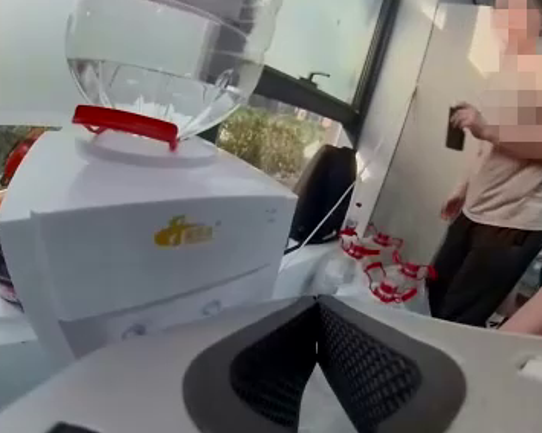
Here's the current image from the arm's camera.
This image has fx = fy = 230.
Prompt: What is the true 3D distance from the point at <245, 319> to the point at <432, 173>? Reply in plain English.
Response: The estimated distance from the point at <432, 173> to the point at <245, 319> is 1.245 m.

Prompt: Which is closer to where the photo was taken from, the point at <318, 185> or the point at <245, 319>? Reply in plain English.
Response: Between the point at <318, 185> and the point at <245, 319>, the one closer to the camera is the point at <245, 319>.

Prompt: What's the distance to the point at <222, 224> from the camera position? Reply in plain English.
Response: The estimated depth of the point at <222, 224> from the camera is 0.233 m.

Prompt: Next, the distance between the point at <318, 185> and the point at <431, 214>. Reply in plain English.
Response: Measured in 3D, the distance from the point at <318, 185> to the point at <431, 214> is 0.629 m.

